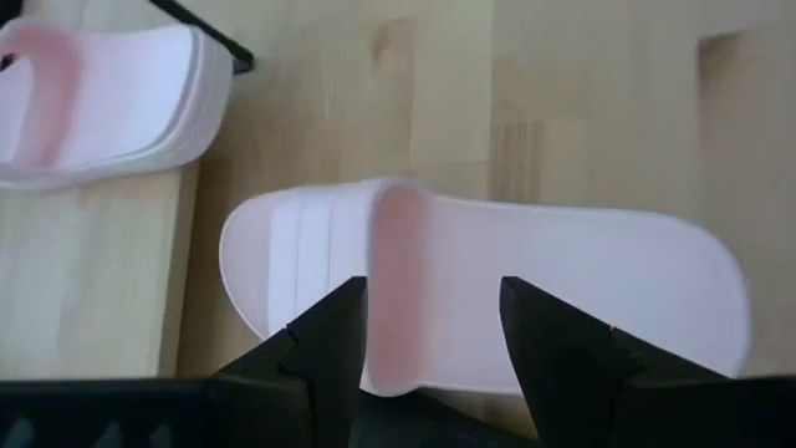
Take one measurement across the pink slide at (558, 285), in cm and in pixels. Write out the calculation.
Actual size ≈ 23.8 cm
Opposite edges: (227, 289), (744, 283)
Apparent size = √((744 − 227)² + (289 − 283)²) = 517 px
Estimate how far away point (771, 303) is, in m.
0.156
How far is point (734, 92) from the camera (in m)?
0.172
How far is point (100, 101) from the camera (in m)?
0.247
